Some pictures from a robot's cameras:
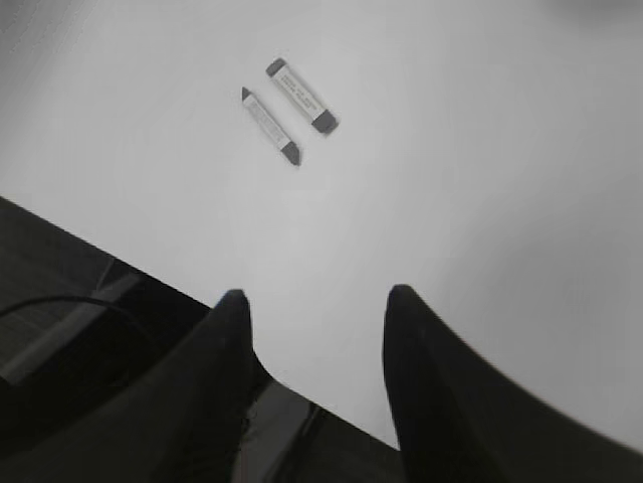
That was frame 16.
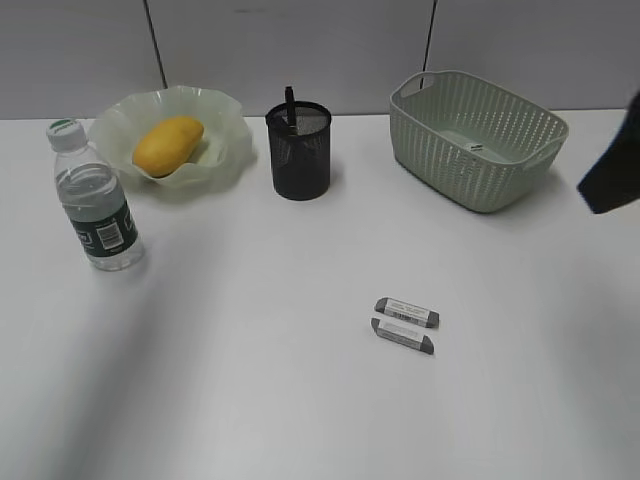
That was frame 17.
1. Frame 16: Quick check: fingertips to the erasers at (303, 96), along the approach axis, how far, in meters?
0.251 m.
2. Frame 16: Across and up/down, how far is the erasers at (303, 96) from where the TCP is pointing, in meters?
Left 0.006 m, up 0.011 m.
